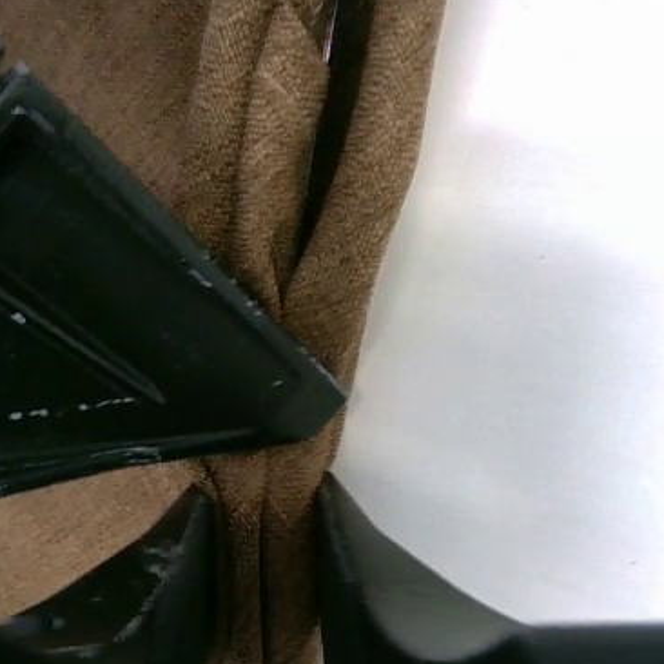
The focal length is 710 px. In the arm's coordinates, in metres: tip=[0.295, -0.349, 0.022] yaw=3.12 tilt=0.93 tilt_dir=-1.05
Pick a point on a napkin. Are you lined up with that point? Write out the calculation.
Napkin: pixel (276, 126)
Spot straight below the gripper: (259, 489)
Offset right in the picture ≈ 0.011 m
Offset up in the picture ≈ 0.069 m
Picture right, in the arm's axes = (cos(yaw), sin(yaw)) = (cos(3.12), sin(3.12)) = (-1.000, 0.022)
Picture up, in the arm's axes = (-sin(yaw), cos(yaw)) = (-0.022, -1.000)
Move = offset right × picture right + offset up × picture up = 0.011 × (-1.000, 0.022) + 0.069 × (-0.022, -1.000) = (-0.013, -0.069) m
New position = tip + move = (0.295, -0.349) + (-0.013, -0.069) = (0.282, -0.418) m
Distance to move = √((-0.013)² + (-0.069)²) = 0.070 m
Lined up (within 0.02 m)? 0.070 ≥ 0.02, so no
